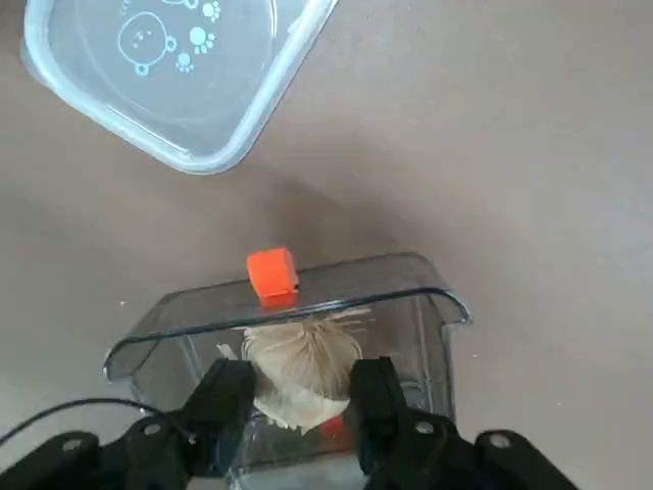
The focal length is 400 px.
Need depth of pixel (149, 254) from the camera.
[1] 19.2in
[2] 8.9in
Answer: [2] 8.9in
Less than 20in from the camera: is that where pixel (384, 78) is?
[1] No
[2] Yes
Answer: [2] Yes
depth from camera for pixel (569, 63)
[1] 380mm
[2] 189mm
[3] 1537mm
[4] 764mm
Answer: [2] 189mm
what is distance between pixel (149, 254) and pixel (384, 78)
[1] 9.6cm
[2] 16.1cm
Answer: [2] 16.1cm
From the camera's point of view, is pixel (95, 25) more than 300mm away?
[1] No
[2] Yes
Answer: [1] No
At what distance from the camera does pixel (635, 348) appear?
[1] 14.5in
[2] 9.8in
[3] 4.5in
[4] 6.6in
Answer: [2] 9.8in
